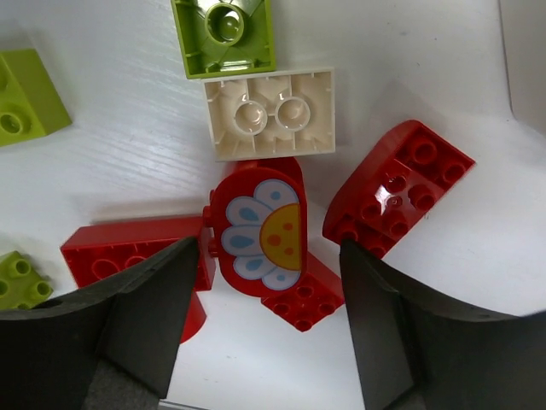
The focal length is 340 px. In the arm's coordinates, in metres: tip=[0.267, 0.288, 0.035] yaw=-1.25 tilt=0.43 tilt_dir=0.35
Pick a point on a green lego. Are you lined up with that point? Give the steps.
Green lego: pixel (224, 36)
Going straight down, the gripper lands at: (267, 245)
Gap right in the image ≈ -0.013 m
Gap up in the image ≈ 0.083 m
Image right, in the arm's axes = (cos(yaw), sin(yaw)) = (cos(-1.25), sin(-1.25)) = (0.315, -0.949)
Image up, in the arm's axes = (-sin(yaw), cos(yaw)) = (0.949, 0.315)
Move = gap right × image right + gap up × image up = -0.013 × (0.315, -0.949) + 0.083 × (0.949, 0.315) = (0.075, 0.038) m
Goal = tip + move = (0.267, 0.288) + (0.075, 0.038) = (0.342, 0.326) m
Distance to move = √(0.075² + 0.038²) = 0.084 m
Lined up (within 0.02 m)? 0.084 ≥ 0.02, so no
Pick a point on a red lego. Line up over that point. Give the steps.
Red lego: pixel (412, 166)
Going straight down, the gripper lands at: (267, 245)
Gap right in the image ≈ 0.060 m
Gap up in the image ≈ 0.035 m
Image right, in the arm's axes = (cos(yaw), sin(yaw)) = (cos(-1.25), sin(-1.25)) = (0.315, -0.949)
Image up, in the arm's axes = (-sin(yaw), cos(yaw)) = (0.949, 0.315)
Move = gap right × image right + gap up × image up = 0.060 × (0.315, -0.949) + 0.035 × (0.949, 0.315) = (0.052, -0.046) m
Goal = tip + move = (0.267, 0.288) + (0.052, -0.046) = (0.319, 0.242) m
Distance to move = √(0.052² + (-0.046)²) = 0.069 m
Lined up before moving (within 0.02 m)? 0.069 ≥ 0.02, so no
